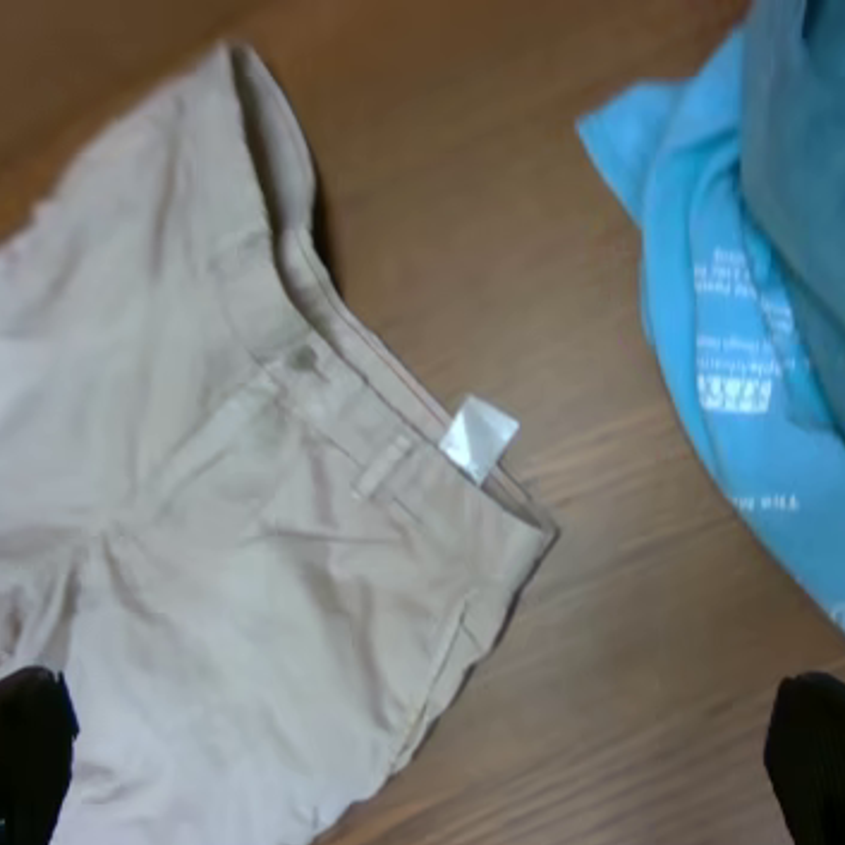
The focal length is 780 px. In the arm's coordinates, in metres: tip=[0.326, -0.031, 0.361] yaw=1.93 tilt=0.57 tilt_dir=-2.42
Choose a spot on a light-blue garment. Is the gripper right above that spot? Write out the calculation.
Light-blue garment: pixel (661, 135)
Where the gripper would land: (562, 551)
Offset right in the picture ~ 0.061 m
Offset up in the picture ~ 0.246 m
Picture right, in the arm's axes = (cos(yaw), sin(yaw)) = (cos(1.93), sin(1.93)) = (-0.352, 0.936)
Picture up, in the arm's axes = (-sin(yaw), cos(yaw)) = (-0.936, -0.352)
Move = offset right * picture right + offset up * picture up = 0.061 * (-0.352, 0.936) + 0.246 * (-0.936, -0.352) = (-0.252, -0.029) m
New position = tip + move = (0.326, -0.031) + (-0.252, -0.029) = (0.074, -0.060) m
Length of the move = sqrt((-0.252)**2 + (-0.029)**2) = 0.254 m
Lined up (within 0.02 m)? 0.254 >= 0.02, so no
